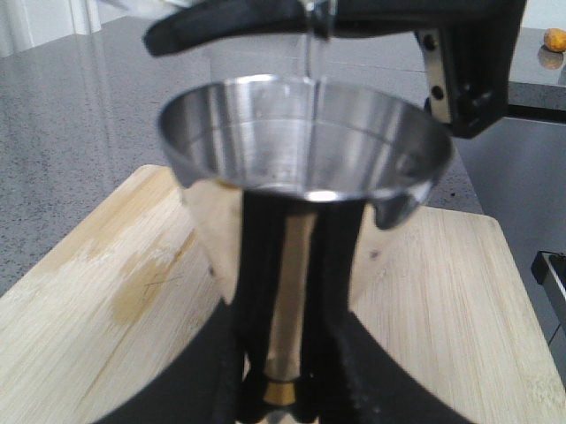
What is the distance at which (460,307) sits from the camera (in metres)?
0.245

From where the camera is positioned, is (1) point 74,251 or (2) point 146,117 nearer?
(1) point 74,251

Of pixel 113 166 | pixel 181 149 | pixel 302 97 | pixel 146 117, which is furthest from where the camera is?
pixel 146 117

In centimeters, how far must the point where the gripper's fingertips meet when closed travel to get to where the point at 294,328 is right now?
3.7

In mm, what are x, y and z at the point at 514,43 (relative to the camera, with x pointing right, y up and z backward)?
(64, 42, -121)

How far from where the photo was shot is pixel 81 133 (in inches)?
17.42

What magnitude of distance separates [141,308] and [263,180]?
134mm

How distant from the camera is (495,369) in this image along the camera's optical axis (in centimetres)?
21.1

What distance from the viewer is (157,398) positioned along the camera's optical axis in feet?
0.204

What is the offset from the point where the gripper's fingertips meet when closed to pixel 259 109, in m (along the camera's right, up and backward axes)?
(-0.006, 0.057, -0.005)

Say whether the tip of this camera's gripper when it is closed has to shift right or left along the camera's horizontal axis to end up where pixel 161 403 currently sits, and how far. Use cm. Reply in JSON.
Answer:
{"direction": "left", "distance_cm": 1.7}

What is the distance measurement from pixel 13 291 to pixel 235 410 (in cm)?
21.4

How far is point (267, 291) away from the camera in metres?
0.077

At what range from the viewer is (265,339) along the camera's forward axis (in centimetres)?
8.3

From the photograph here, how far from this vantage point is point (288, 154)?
0.130 meters

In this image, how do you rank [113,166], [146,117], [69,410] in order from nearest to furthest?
[69,410]
[113,166]
[146,117]

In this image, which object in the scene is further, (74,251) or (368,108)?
(74,251)

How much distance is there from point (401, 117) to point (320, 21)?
0.128 ft

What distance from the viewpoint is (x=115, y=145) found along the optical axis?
1.399 ft

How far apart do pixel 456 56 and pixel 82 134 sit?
1.334 feet

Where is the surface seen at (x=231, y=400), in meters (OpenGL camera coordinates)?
(-0.008, -0.032, -0.067)

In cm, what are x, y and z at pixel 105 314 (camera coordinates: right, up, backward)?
(-9.0, -6.1, -22.2)

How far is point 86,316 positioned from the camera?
0.220 metres

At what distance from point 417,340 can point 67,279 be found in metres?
0.190

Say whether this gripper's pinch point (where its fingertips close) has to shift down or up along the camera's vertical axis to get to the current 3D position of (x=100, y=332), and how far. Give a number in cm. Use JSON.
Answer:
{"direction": "down", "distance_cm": 3.4}

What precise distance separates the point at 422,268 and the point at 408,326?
52 millimetres

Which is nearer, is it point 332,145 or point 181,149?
point 181,149
